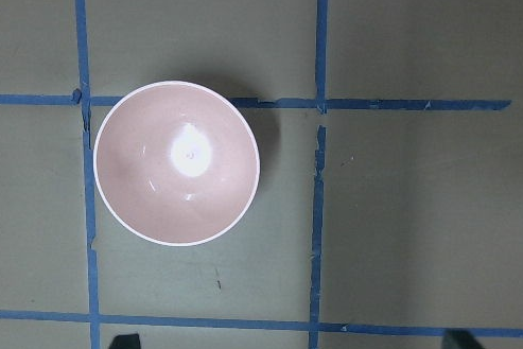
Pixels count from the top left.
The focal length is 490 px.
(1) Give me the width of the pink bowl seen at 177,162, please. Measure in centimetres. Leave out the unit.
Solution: 14.9
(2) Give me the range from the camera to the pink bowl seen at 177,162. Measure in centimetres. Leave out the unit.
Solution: 50.0
